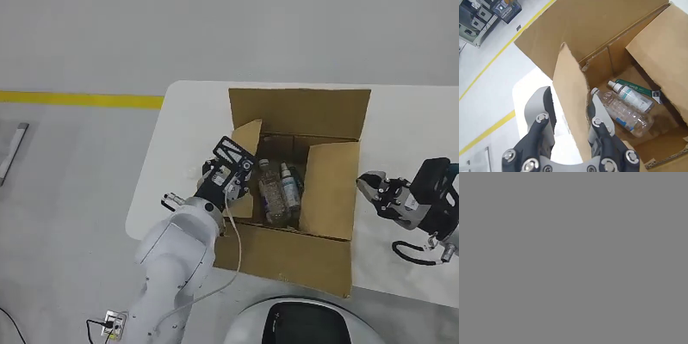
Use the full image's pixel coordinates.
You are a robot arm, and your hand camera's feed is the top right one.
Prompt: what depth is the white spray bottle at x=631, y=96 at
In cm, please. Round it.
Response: approximately 27 centimeters

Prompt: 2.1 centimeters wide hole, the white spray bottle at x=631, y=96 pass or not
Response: no

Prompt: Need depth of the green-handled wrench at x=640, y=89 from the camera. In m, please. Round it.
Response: approximately 0.30 meters

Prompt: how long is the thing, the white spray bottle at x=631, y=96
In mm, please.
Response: approximately 134 millimeters

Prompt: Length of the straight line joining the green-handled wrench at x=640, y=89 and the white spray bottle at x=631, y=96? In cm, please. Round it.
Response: approximately 6 centimeters

